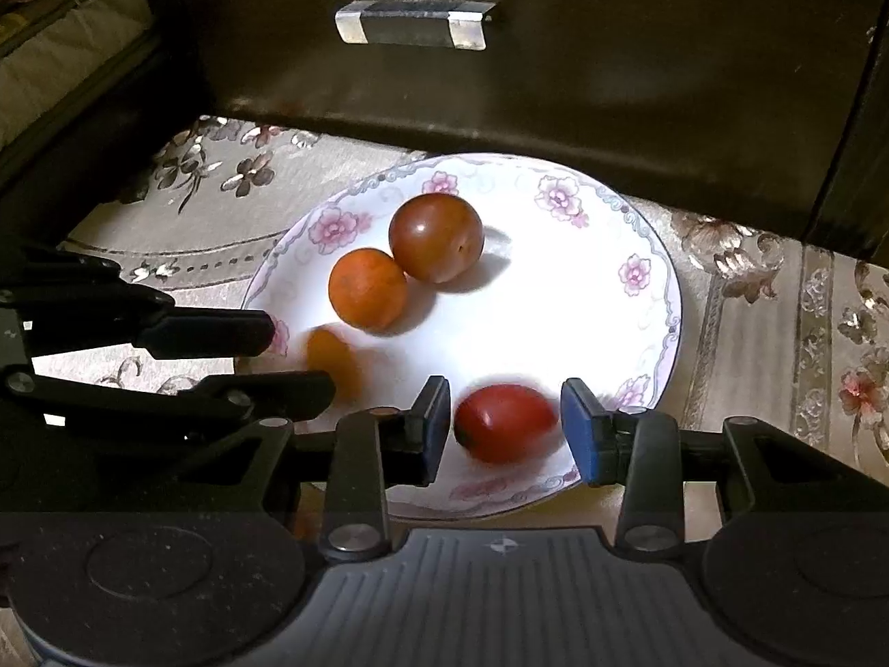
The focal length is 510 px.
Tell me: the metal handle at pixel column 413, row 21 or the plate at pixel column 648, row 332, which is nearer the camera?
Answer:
The plate
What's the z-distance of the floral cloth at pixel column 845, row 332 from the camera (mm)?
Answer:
202 mm
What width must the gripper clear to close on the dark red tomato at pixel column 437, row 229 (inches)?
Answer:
1.6 in
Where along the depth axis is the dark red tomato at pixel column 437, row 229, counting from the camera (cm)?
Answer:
20.9 cm
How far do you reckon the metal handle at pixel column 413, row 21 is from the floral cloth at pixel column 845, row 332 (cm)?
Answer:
26.1 cm
